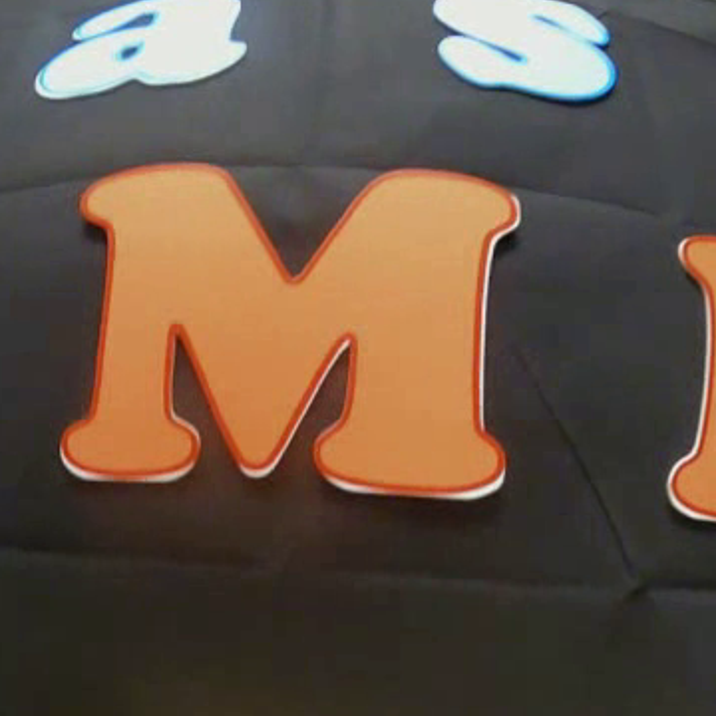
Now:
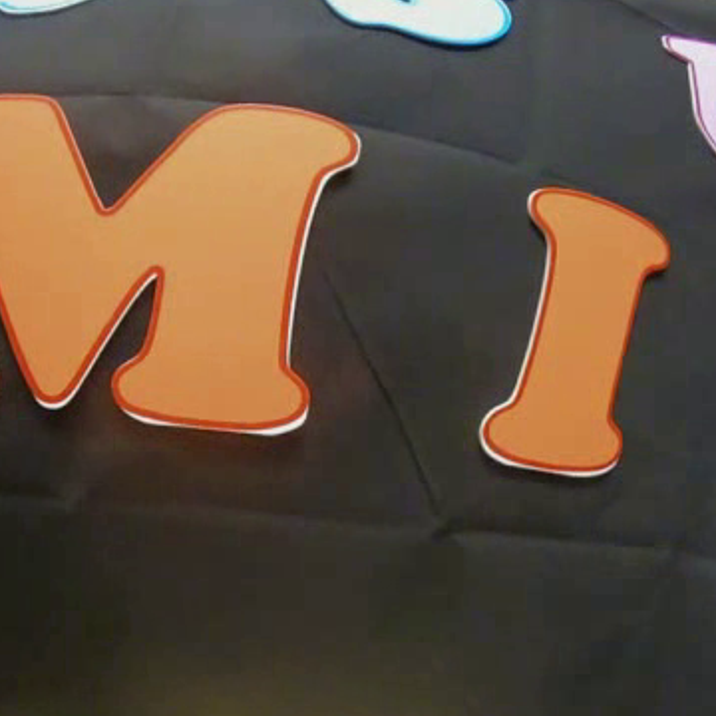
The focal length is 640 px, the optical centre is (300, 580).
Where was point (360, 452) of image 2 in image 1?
[555, 512]
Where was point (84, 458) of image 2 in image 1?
[283, 524]
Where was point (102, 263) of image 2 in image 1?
[296, 331]
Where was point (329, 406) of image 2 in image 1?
[522, 467]
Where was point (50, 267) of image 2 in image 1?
[245, 336]
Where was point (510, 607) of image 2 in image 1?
[706, 665]
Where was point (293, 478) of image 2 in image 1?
[491, 540]
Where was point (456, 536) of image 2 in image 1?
[653, 593]
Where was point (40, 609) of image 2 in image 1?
[241, 673]
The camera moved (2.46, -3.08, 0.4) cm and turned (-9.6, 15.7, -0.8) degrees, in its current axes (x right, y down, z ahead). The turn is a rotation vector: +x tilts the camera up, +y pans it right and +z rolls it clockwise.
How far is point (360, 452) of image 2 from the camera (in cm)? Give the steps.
In image 1: (555, 512)
Lens distortion: too large to triangulate
Depth by eye: about 53.4 cm
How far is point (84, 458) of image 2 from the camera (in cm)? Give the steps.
In image 1: (283, 524)
Lens distortion: too large to triangulate
Depth by eye: about 49.2 cm
